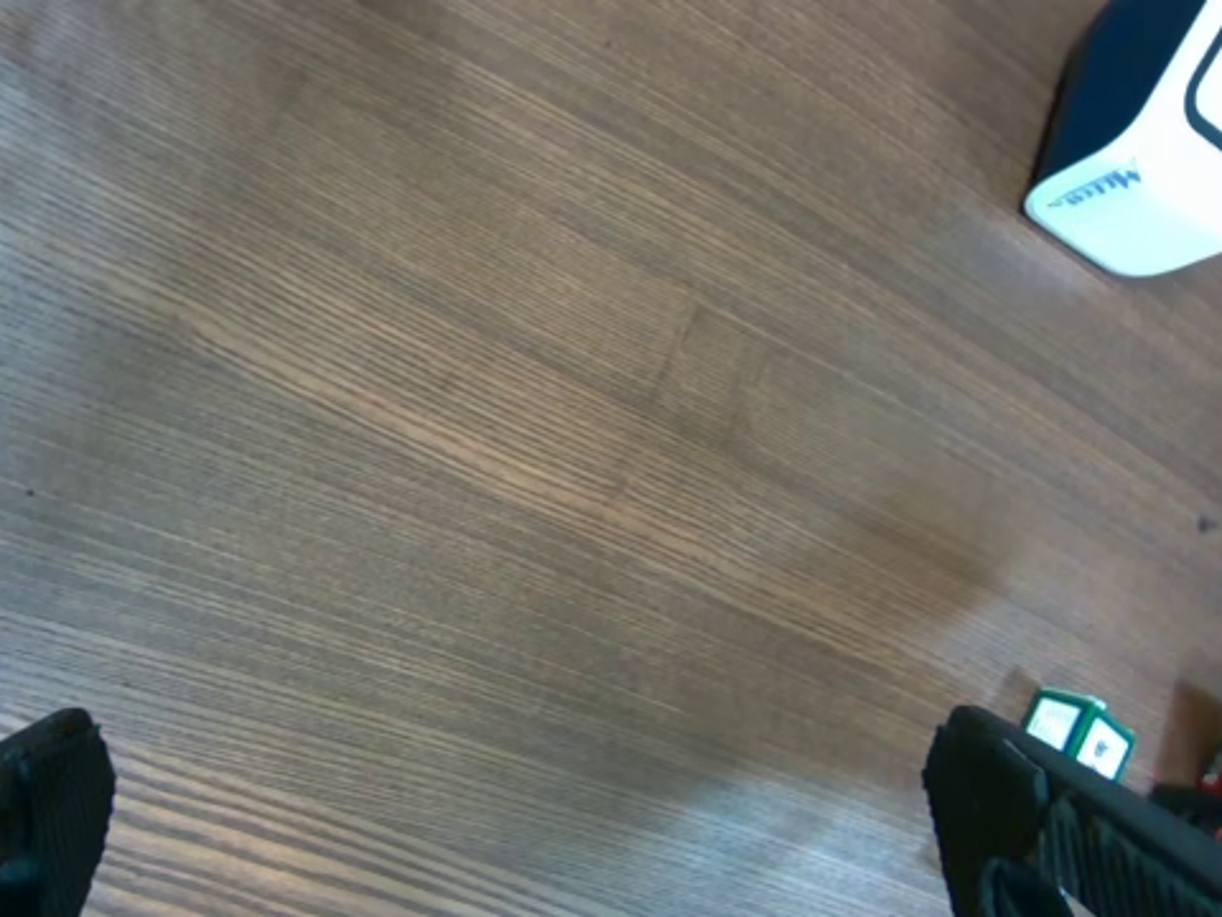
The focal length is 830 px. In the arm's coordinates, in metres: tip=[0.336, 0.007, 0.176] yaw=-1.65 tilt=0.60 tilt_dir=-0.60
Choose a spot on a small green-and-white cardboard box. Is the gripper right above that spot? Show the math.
Small green-and-white cardboard box: pixel (1067, 722)
Spot straight below the gripper: (336, 591)
Offset right in the picture ≈ 0.317 m
Offset up in the picture ≈ -0.063 m
Picture right, in the arm's axes = (cos(yaw), sin(yaw)) = (cos(-1.65), sin(-1.65)) = (-0.079, -0.997)
Picture up, in the arm's axes = (-sin(yaw), cos(yaw)) = (0.997, -0.079)
Move = offset right × picture right + offset up × picture up = 0.317 × (-0.079, -0.997) + (-0.063) × (0.997, -0.079) = (-0.088, -0.311) m
Target = tip + move = (0.336, 0.007) + (-0.088, -0.311) = (0.248, -0.304) m
Length of the move = √((-0.088)² + (-0.311)²) = 0.323 m
Lined up (within 0.02 m)? 0.323 ≥ 0.02, so no
